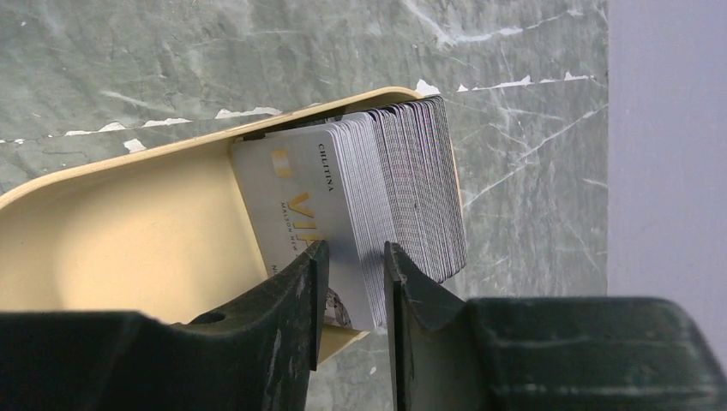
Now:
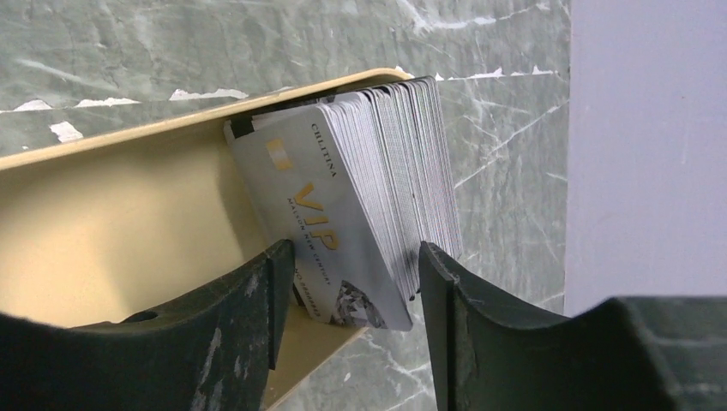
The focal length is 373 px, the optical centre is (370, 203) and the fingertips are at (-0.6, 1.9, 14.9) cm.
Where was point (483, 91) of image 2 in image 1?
[510, 99]
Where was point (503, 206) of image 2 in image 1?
[534, 212]
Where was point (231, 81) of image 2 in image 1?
[267, 100]
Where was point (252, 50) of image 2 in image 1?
[285, 73]
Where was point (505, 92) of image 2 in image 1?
[534, 100]
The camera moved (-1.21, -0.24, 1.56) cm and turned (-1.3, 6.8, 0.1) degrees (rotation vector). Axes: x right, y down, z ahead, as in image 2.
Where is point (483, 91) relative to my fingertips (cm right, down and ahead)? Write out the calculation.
In image 1: (510, 99)
Lens distortion: small
Without the rotation = (510, 99) rotated by (1.3, -6.8, -0.1) degrees = (462, 94)
Parallax in x = 462 − 483 = -21 px
Pixels from centre = 462 − 370 = 92 px
Depth = (focal length × move right − pixels from centre × move ahead) / parallax = (373 × (-1.21) − 92 × 1.56) / (-21) = (-451.33 − 143.52) / (-21) = -594.85 / (-21) = 28.3 cm
Right of the camera ≈ 8.7 cm
Down from the camera ≈ -8.6 cm
Offset = (right, down, depth) − fingertips = (8.7, -8.6, 28.3) − (-0.6, 1.9, 14.9) = (9.3, -10.5, 13.4) cm
Would closing now pinch that exact spot? no
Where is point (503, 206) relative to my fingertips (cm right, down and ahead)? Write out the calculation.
In image 1: (534, 212)
Lens distortion: small
Without the rotation = (534, 212) rotated by (1.3, -6.8, -0.1) degrees = (484, 203)
Parallax in x = 484 − 503 = -19 px
Pixels from centre = 484 − 370 = 114 px
Depth = (focal length × move right − pixels from centre × move ahead) / parallax = (373 × (-1.21) − 114 × 1.56) / (-19) = (-451.33 − 177.84) / (-19) = -629.17 / (-19) = 33.1 cm
Right of the camera = (x − centre x) × depth / focal length = (503 − 370) × 33.1 / 373 = 11.8 cm
Down from the camera = (y − centre y) × depth / focal length = (206 − 203) × 33.1 / 373 = 0.3 cm
Offset = (right, down, depth) − fingertips = (11.8, 0.3, 33.1) − (-0.6, 1.9, 14.9) = (12.4, -1.6, 18.2) cm
Would closing now pinch that exact spot? no
